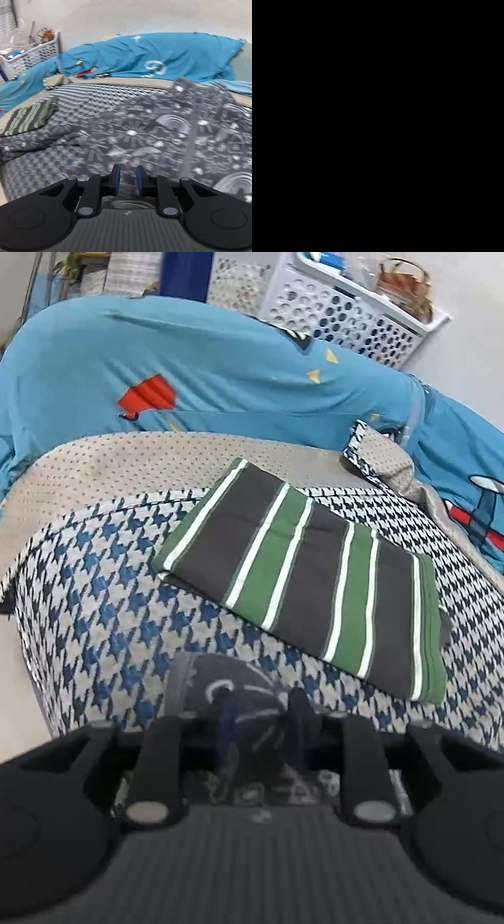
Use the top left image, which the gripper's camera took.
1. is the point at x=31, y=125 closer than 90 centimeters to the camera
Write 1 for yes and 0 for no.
1
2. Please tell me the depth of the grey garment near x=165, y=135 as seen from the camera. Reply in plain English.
The camera is 25.9 centimeters from the grey garment near x=165, y=135.
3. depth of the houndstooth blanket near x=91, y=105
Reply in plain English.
That's 44.7 centimeters.
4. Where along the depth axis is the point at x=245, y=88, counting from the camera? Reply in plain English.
Roughly 27.8 centimeters from the viewpoint.
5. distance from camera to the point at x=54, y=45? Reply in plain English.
I'd say 76.3 centimeters.
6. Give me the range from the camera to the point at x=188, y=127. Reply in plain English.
Roughly 25.9 centimeters from the viewpoint.
